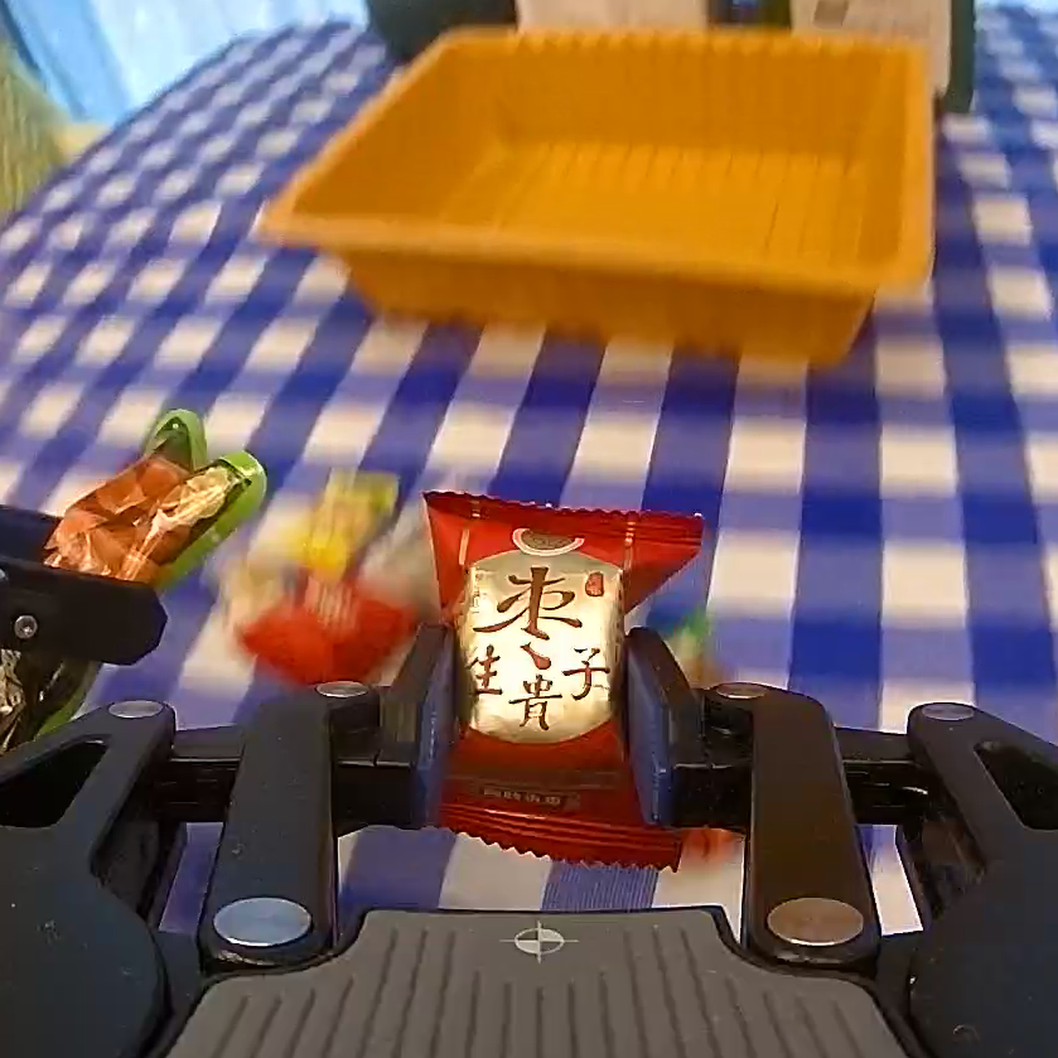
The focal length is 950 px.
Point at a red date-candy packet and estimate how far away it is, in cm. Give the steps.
Location: (542, 589)
Edge pixels: (543, 854), (564, 508)
Size in the image = √((564 − 543)² + (854 − 508)²) = 347 px
Physical size ≈ 5.4 cm
Distance from the camera = focal length × physical size / size in the image = 950 × 5.4 / 347 = 14.8 cm
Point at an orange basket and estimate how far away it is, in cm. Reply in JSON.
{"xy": [668, 186], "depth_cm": 48.4}
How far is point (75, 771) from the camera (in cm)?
7.8
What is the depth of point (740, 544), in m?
0.310
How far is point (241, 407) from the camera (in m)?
0.407
